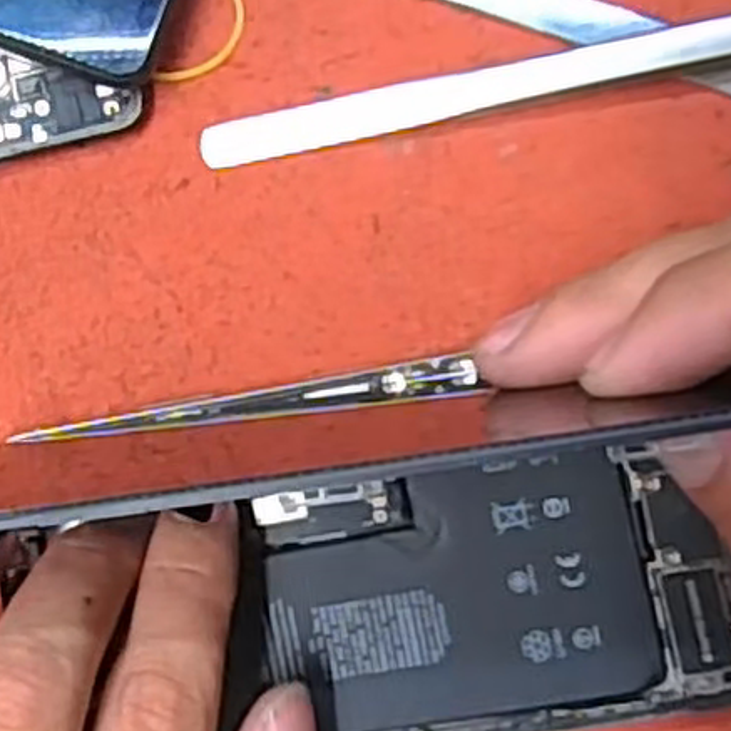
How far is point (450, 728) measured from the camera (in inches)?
9.27

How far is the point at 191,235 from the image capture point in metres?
0.239

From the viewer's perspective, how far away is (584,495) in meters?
0.235

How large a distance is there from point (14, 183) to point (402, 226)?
87 millimetres

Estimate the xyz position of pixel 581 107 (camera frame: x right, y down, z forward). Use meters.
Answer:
(0.045, -0.056, 0.242)

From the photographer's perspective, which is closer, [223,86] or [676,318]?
[676,318]

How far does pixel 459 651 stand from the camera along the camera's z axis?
0.234 meters

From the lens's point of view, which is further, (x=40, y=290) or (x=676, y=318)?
(x=40, y=290)

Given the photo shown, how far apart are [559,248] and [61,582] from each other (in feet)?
0.405

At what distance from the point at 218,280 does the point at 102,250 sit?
0.027 metres

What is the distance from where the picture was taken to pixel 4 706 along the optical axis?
0.585 feet

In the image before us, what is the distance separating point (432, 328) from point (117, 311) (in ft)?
0.224

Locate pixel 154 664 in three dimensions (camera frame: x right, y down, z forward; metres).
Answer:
(-0.038, 0.053, 0.198)

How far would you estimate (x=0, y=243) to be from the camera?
9.34 inches

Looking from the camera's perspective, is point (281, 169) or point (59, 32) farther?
point (281, 169)

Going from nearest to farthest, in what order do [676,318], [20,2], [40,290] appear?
[676,318] < [20,2] < [40,290]

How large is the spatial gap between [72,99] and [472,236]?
9.2 cm

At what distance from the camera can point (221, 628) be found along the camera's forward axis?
20.9cm

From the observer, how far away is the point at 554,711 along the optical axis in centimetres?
23.5

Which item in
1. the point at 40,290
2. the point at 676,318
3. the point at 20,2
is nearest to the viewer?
the point at 676,318

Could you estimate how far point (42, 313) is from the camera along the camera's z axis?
0.237 meters

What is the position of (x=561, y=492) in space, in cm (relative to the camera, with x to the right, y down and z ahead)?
(3.8, 2.5, 23.5)

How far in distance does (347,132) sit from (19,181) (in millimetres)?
74
